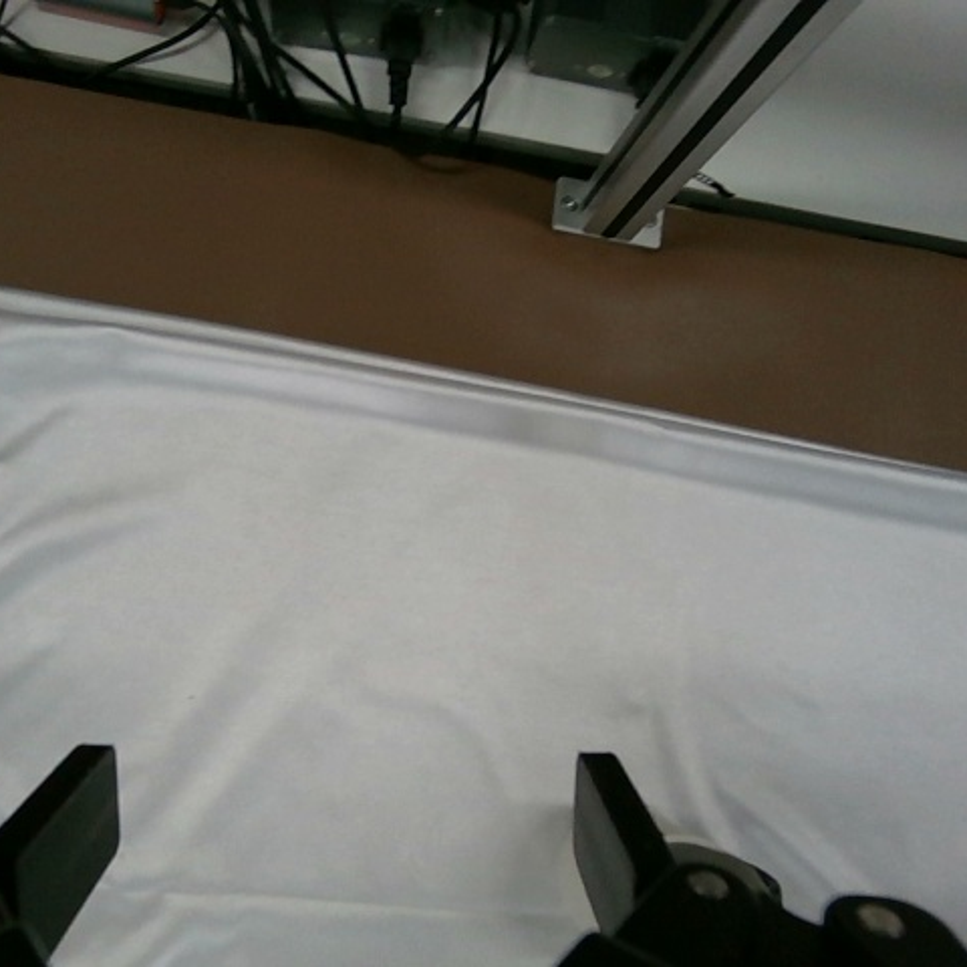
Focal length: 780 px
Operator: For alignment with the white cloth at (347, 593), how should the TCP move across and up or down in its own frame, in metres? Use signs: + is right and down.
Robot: -0.023, 0.035
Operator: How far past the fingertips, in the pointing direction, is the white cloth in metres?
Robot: 0.349
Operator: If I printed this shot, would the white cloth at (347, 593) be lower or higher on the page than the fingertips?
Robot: higher
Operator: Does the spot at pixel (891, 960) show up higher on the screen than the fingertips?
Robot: no
